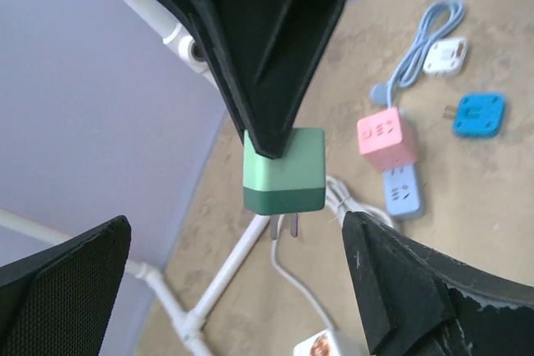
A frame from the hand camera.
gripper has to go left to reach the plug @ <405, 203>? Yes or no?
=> No
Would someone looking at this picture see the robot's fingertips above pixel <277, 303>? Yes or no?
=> Yes
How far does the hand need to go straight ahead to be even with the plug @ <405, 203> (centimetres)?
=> 19.1cm
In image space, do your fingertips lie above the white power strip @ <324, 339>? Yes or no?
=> Yes
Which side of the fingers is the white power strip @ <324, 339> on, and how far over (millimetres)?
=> Right: 77mm
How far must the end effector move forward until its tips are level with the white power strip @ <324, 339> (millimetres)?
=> 30mm
